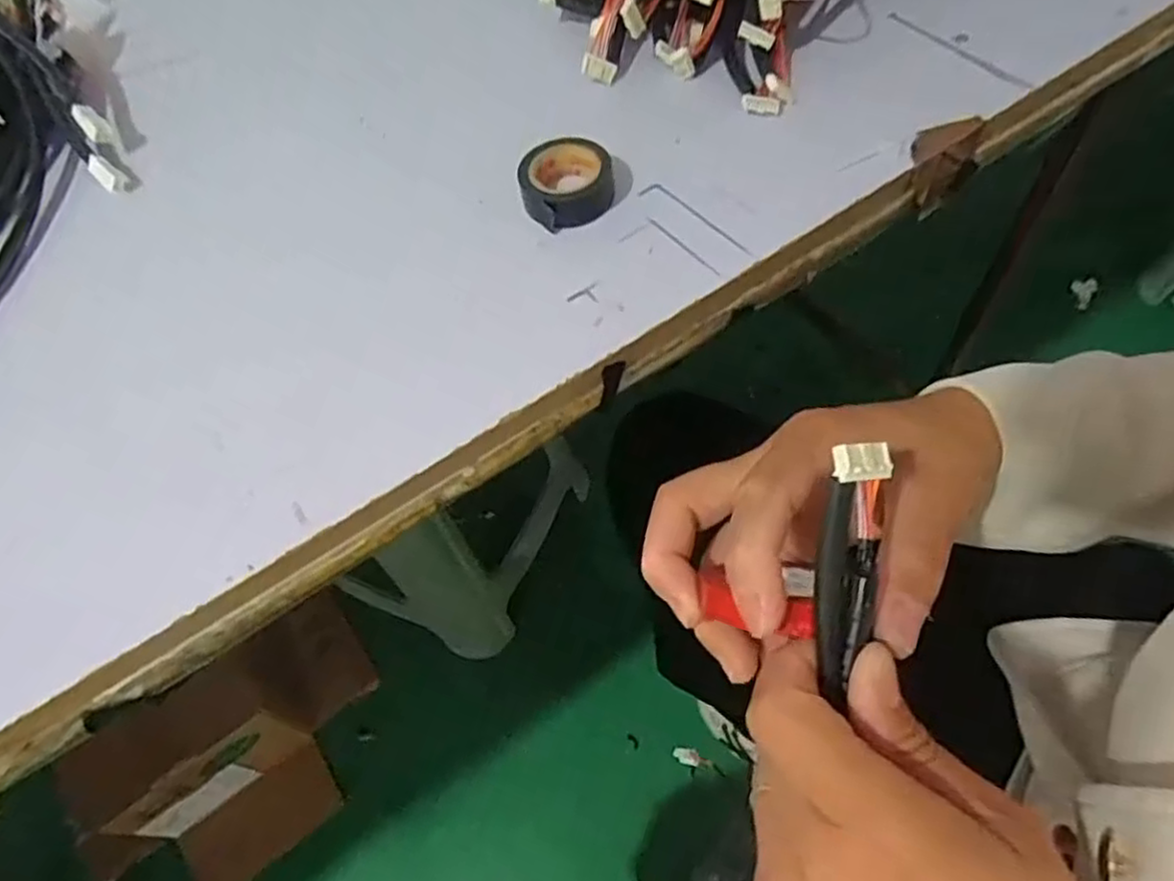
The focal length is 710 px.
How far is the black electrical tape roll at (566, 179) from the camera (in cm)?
36.9
